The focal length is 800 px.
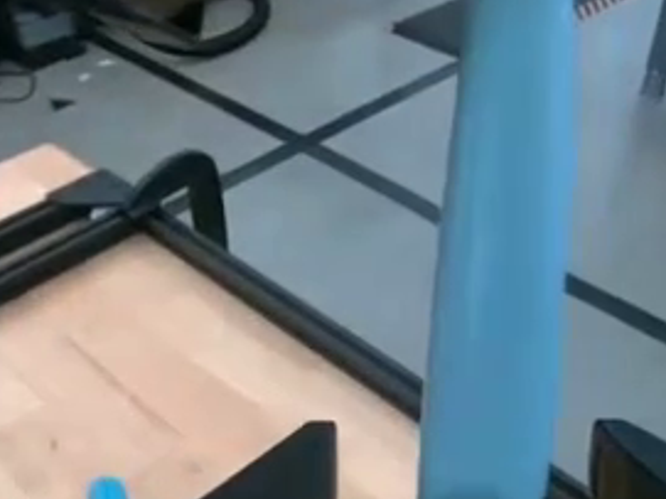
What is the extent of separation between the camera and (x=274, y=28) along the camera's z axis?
10.657ft

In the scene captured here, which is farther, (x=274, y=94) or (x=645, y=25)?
(x=645, y=25)

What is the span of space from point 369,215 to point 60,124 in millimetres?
1099

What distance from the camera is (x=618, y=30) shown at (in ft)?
10.479

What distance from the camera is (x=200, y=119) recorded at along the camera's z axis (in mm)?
2668

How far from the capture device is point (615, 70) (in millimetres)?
2922

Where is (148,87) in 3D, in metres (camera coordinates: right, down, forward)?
(-0.627, -0.552, 2.844)

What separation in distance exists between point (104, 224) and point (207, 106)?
2.109m

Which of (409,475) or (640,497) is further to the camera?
(409,475)

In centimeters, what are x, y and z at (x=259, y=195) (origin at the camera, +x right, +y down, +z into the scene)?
(-20.3, -14.9, 230.4)

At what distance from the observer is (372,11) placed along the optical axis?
3381 millimetres

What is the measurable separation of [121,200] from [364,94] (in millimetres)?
2173

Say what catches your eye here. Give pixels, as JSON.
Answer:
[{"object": "light-blue handle", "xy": [485, 212]}]

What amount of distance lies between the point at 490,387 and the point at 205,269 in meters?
0.582

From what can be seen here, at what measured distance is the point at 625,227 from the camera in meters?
2.157

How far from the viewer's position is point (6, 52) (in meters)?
2.932

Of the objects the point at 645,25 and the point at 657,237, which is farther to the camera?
the point at 645,25

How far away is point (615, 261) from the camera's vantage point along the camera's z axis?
203.7 centimetres
